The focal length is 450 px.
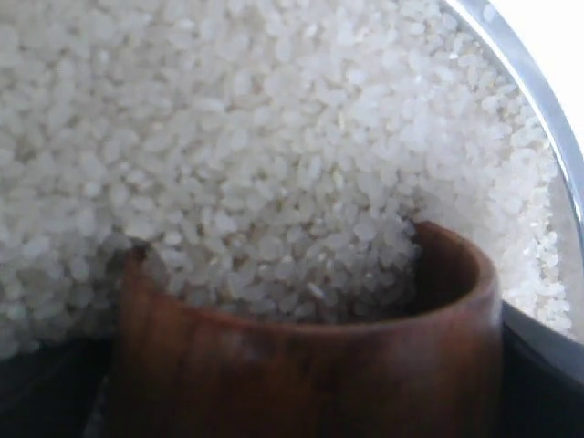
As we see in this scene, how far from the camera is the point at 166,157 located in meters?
0.092

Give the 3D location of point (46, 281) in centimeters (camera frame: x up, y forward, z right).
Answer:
(-1.4, 8.3, -4.5)

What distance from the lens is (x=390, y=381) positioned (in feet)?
0.220

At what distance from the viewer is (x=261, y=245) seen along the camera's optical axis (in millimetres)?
98

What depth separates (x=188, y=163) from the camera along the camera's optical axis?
9.3cm

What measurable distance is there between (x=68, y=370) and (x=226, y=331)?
32 millimetres

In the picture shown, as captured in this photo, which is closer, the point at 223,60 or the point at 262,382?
the point at 262,382

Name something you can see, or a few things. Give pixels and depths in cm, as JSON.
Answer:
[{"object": "small barrel-shaped reddish-brown wooden cup", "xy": [310, 366], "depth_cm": 6.5}]

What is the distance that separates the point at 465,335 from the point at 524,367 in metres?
0.015

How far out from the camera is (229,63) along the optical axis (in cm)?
9.7

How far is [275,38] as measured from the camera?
0.101 m

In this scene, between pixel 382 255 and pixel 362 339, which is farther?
pixel 382 255

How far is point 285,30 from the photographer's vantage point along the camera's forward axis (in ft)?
0.336

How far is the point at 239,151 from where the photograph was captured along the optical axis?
0.096 meters

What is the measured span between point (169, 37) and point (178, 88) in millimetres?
10

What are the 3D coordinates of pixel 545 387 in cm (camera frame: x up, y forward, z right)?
(-3.1, 7.6, 4.2)

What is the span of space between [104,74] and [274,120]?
35 mm
